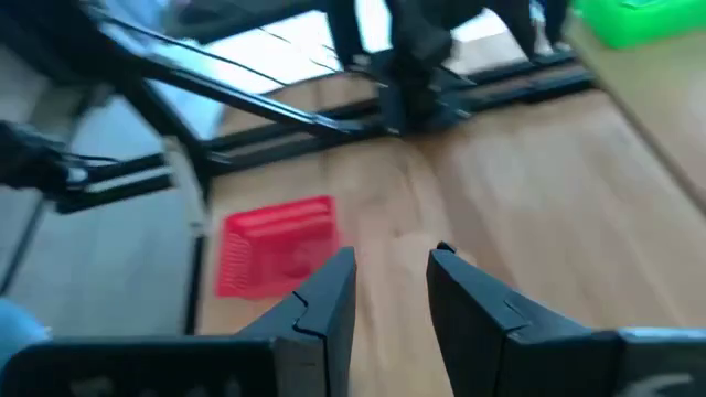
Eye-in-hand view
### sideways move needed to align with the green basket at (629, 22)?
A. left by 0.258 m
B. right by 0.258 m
B. right by 0.258 m

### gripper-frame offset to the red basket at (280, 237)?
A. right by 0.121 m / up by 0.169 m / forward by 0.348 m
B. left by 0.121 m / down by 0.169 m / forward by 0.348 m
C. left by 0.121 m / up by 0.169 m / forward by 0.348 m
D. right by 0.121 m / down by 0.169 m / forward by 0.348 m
B. left by 0.121 m / down by 0.169 m / forward by 0.348 m

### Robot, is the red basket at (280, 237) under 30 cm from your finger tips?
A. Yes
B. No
B. No

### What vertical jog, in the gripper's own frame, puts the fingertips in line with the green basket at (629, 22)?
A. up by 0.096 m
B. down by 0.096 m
A. up by 0.096 m

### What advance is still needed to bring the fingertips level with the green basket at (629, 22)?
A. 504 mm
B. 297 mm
B. 297 mm

